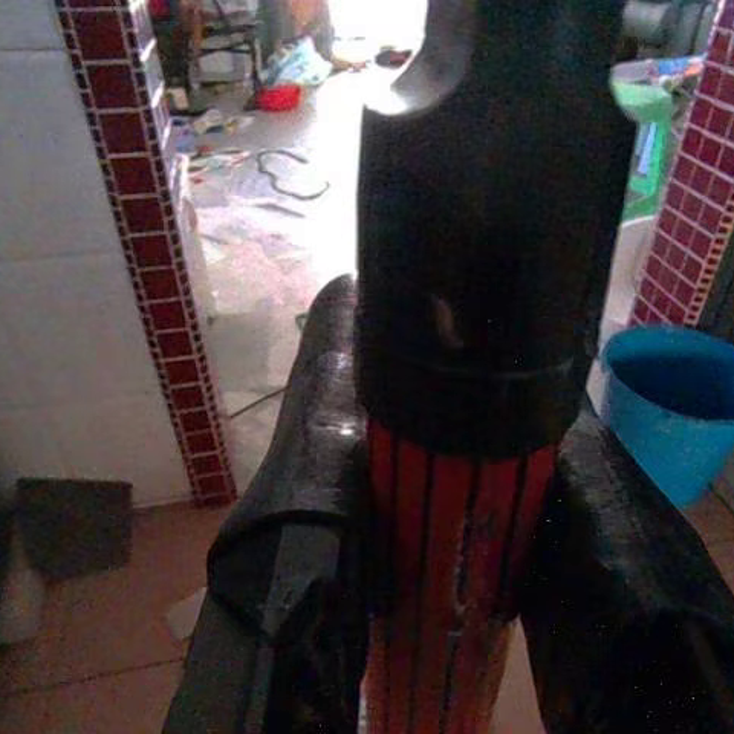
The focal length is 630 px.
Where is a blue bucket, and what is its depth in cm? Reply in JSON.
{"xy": [667, 424], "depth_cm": 93.7}
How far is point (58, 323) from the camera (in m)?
0.835
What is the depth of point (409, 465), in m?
0.060
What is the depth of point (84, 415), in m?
0.924
